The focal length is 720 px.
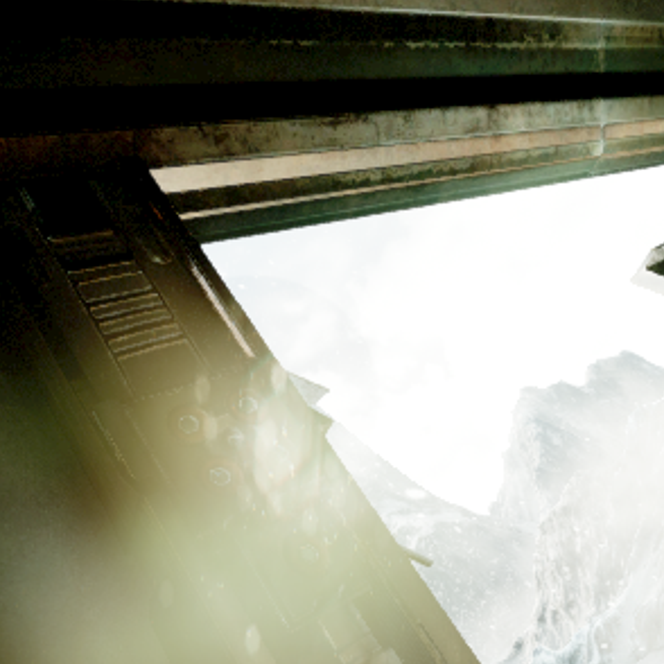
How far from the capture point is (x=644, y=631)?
15.0m

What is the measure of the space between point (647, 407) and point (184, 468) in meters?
22.2

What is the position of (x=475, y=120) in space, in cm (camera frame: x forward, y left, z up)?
(207, -40, 56)

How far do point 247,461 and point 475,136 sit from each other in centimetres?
140

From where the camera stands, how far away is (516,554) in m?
48.7

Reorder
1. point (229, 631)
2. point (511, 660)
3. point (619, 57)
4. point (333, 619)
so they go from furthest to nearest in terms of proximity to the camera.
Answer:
point (511, 660)
point (619, 57)
point (333, 619)
point (229, 631)

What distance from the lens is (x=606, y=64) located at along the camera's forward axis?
2.42m

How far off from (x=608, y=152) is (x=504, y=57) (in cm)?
58

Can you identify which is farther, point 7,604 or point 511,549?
point 511,549

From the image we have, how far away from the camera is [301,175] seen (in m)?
1.74

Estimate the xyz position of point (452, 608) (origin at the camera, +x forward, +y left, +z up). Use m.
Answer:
(45.65, -8.13, -18.64)

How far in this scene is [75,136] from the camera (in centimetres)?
144

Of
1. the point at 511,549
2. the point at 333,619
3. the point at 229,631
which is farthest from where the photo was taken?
the point at 511,549

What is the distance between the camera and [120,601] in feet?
3.29

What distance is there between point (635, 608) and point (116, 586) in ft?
59.1

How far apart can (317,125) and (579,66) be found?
103 centimetres

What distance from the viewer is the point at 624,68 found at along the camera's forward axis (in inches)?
97.6

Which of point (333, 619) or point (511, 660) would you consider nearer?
point (333, 619)

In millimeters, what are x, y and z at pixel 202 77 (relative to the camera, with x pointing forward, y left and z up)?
(1584, 254, 492)

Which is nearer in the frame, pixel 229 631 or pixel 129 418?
pixel 229 631

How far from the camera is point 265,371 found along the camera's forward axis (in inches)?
44.6

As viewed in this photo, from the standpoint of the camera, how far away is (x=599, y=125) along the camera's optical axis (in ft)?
7.95

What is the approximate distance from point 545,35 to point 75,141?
56.3 inches
